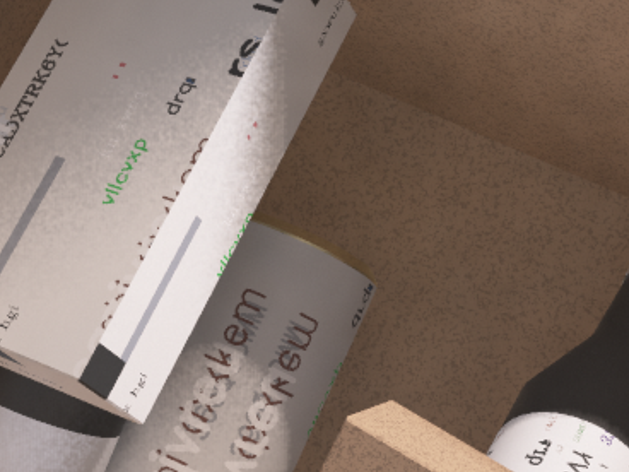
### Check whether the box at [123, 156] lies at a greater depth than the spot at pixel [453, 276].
no

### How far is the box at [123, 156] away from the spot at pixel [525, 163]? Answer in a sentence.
The distance from the box at [123, 156] to the spot at pixel [525, 163] is 22.8cm.

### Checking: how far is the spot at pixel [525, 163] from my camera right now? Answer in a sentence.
From the lens, the spot at pixel [525, 163] is about 69.6cm away.

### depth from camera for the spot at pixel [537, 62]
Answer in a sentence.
The camera is separated from the spot at pixel [537, 62] by 59.2cm.

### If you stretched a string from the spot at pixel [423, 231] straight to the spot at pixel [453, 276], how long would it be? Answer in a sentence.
A straight line from the spot at pixel [423, 231] to the spot at pixel [453, 276] would be 2.3cm long.

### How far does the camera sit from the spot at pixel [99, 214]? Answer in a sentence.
The spot at pixel [99, 214] appears at a camera distance of 51.9cm.

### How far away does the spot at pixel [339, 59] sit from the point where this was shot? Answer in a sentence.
From the viewpoint of this photo, the spot at pixel [339, 59] is 69.1cm away.

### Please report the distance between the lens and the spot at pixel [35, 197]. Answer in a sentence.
Measured from the camera, the spot at pixel [35, 197] is 53.2cm away.

